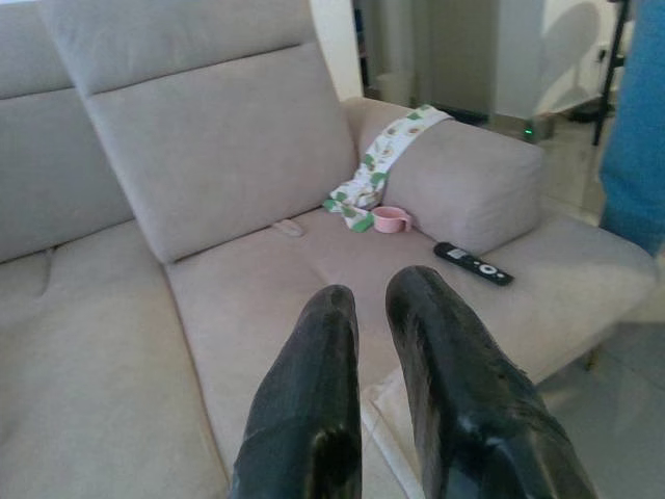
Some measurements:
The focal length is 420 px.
Estimate the distance between the camera and the point at [145, 436]. Measure in mm. Just the number.
640

Depth reading at the point at [290, 88] in mm? Just the number.
1052

which is nearer, the point at [263, 311] or the point at [205, 447]
point at [205, 447]

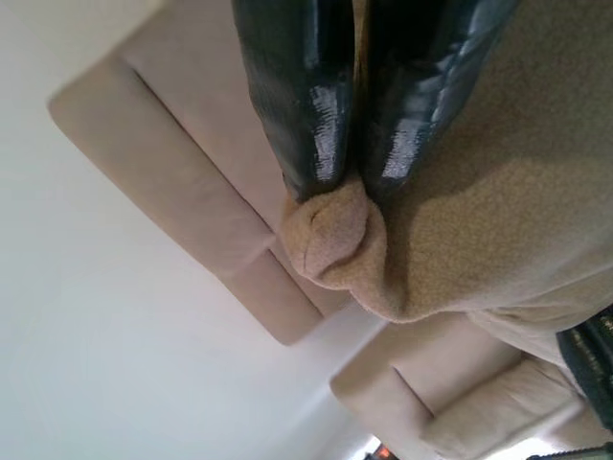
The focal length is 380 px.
Estimate the distance between the camera and the point at [231, 185]. Measure in mm. Just the number.
960

Depth reading at the point at [439, 179] in mm? Just the number.
92

which is nearer, the point at [538, 263] or the point at [133, 69]
point at [538, 263]

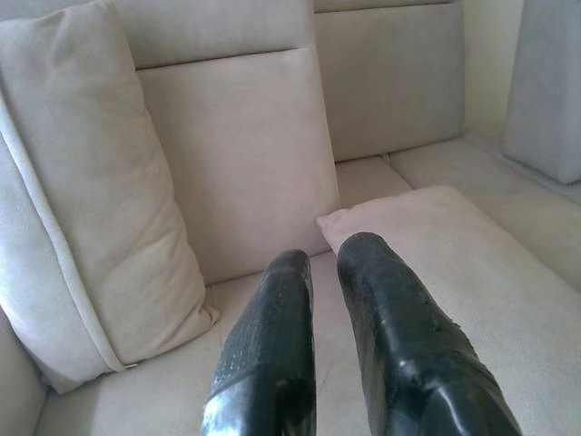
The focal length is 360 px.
Estimate the distance between the camera and the point at [116, 361]. Measure in mm. Just the number.
539

Depth reading at the point at [134, 94] in mm? Just the number.
525

which is nearer, the point at [411, 14] or the point at [482, 317]
point at [482, 317]

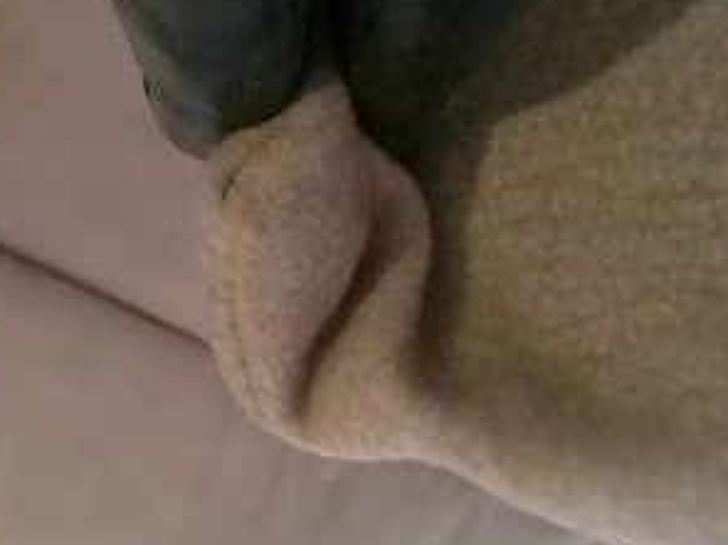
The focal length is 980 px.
Estimate the distance between the camera and the point at [413, 297]. Measure in mm. Just the number.
87

Depth reading at the point at [677, 188] in mm? Just the number.
84

